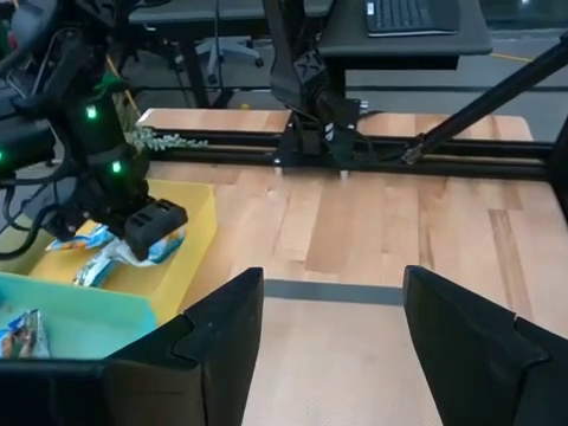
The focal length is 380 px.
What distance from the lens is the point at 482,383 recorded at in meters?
0.067

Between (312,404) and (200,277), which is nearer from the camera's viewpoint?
(312,404)

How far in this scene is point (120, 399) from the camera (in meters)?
0.037

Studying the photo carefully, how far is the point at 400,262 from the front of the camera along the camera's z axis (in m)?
0.480

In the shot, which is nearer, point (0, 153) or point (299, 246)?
point (0, 153)

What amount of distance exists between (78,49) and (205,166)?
1.215 ft

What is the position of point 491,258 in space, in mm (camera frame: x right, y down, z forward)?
(257, 57, 469)

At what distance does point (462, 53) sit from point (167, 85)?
8.672ft

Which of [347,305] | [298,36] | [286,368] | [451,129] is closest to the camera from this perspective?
[286,368]

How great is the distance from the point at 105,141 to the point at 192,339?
0.345 m

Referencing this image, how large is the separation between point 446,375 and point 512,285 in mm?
431

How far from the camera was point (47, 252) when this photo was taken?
1.807 ft

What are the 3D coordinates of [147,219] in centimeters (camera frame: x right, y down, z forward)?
(-13.4, 0.7, 37.7)

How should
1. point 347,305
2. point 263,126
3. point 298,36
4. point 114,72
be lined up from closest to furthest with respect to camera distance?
point 114,72
point 347,305
point 298,36
point 263,126

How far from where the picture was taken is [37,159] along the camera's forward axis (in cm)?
33.3

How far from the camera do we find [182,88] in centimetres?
281.0

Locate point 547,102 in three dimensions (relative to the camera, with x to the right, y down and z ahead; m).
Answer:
(1.563, -0.657, 2.247)

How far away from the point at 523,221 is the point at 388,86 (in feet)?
7.559

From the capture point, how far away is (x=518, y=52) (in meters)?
2.864

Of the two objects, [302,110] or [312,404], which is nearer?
[312,404]

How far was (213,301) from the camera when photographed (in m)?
0.081

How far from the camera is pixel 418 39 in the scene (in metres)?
0.802

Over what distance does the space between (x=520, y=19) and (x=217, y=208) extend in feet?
11.961
